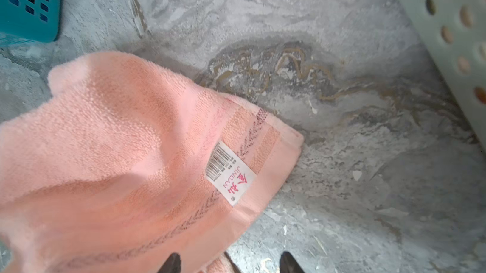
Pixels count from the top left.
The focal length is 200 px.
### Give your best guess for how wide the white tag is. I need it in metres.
0.037

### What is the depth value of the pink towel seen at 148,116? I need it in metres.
0.148

